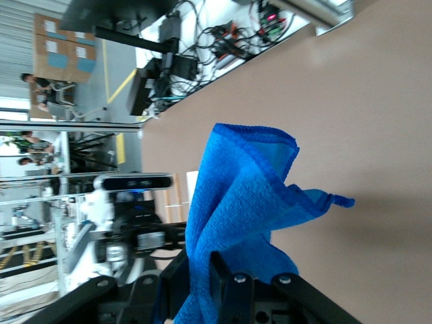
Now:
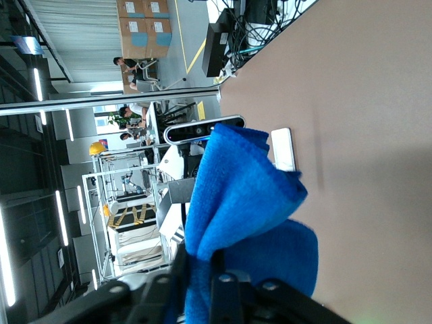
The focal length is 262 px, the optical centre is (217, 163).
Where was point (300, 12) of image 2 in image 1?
[216, 77]
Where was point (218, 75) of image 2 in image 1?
[141, 114]
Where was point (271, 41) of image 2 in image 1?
[191, 94]
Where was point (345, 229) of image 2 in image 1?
hidden
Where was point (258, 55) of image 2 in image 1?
[180, 103]
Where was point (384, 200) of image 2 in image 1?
[273, 236]
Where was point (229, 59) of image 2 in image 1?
[153, 102]
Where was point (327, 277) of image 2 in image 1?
hidden
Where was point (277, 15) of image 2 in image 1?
[197, 75]
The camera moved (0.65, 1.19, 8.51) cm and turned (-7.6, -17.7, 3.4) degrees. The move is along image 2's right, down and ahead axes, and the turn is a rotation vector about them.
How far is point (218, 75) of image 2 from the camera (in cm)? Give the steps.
Match in image 1: (141, 114)
Lens distortion: small
With the camera's turn undone = (141, 114) rotated by (7.6, 17.7, -3.4) degrees = (219, 82)
Disparity in y = 82 - 75 = 7 px, too small to triangulate
Estimated depth ≈ 134.0 cm
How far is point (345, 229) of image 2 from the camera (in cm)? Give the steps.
Match in image 1: hidden, so can't triangulate
Estimated depth ≈ 75.3 cm
